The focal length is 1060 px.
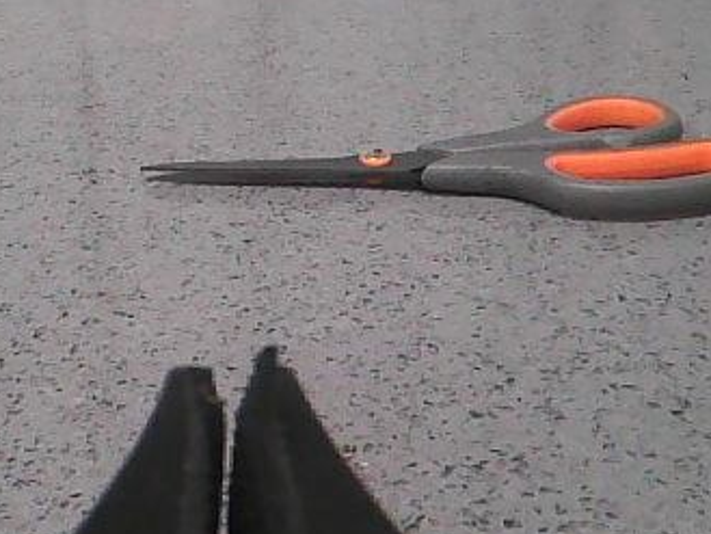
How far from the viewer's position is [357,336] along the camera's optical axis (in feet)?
0.943

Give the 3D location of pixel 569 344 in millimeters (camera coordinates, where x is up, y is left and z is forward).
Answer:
(-19, -54, 284)

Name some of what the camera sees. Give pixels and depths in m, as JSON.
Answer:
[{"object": "scissors", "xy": [521, 158], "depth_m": 0.358}]

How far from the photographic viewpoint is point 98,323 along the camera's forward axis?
29.1 centimetres

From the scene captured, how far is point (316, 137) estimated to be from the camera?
1.315 feet

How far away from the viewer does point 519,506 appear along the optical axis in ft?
0.771

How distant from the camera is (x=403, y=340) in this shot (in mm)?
286

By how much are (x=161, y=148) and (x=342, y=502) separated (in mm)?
320

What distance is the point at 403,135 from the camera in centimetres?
40.3

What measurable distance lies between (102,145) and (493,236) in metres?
0.154

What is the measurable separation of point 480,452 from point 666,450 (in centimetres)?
4.0

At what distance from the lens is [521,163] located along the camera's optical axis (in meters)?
0.355

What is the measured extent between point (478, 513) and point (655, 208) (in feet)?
0.475

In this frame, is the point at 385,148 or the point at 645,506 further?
the point at 385,148

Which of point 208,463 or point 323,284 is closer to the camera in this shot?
point 208,463

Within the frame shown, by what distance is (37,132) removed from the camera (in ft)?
1.331

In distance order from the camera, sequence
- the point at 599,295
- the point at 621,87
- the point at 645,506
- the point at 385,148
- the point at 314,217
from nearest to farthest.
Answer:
1. the point at 645,506
2. the point at 599,295
3. the point at 314,217
4. the point at 385,148
5. the point at 621,87

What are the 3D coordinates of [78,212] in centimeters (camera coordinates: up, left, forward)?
(1.7, 9.2, 34.7)
